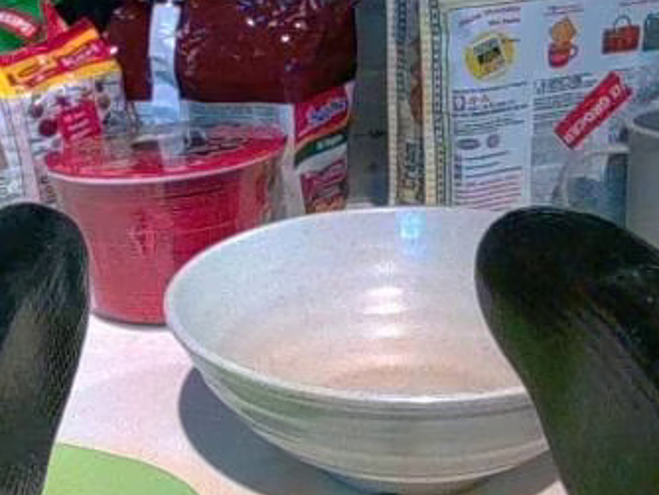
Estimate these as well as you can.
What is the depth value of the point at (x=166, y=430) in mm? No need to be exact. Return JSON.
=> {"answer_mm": 307}
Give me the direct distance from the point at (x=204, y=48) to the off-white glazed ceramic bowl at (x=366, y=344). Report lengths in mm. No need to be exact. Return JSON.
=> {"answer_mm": 227}
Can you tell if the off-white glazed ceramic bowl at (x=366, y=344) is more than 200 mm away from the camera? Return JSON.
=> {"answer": true}
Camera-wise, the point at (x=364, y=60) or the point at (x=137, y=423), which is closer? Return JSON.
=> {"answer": "point at (x=137, y=423)"}
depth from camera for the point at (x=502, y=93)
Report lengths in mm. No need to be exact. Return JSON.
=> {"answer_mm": 418}
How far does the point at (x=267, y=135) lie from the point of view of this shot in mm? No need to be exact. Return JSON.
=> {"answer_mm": 420}
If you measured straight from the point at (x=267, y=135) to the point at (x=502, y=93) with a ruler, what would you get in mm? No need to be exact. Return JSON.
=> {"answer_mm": 123}
